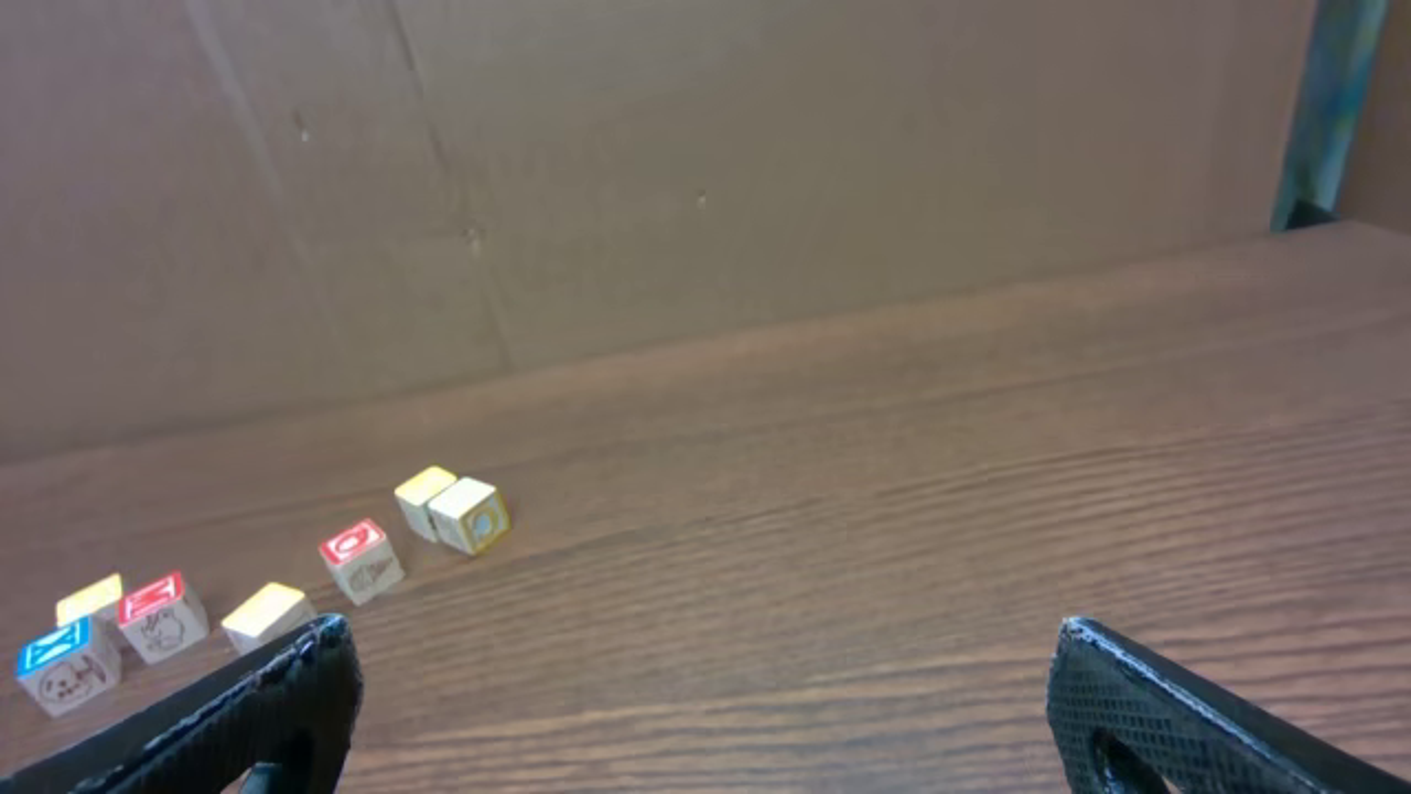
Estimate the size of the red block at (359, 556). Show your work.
Actual size ≈ 4.1 cm
Opposite edges: (345, 530), (380, 593)
Size in pixels = sqrt((380 - 345)^2 + (593 - 530)^2) = 72 px
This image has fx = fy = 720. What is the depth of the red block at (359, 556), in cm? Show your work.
Distance from the camera = focal length * actual size / size in pixels = 720 * 4.1 / 72 = 41.0 cm
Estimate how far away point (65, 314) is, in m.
0.614
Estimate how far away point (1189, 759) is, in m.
0.069
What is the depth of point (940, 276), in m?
0.618
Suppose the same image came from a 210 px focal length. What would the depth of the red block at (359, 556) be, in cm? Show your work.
Distance from the camera = focal length * actual size / size in pixels = 210 * 4.1 / 72 = 12.0 cm
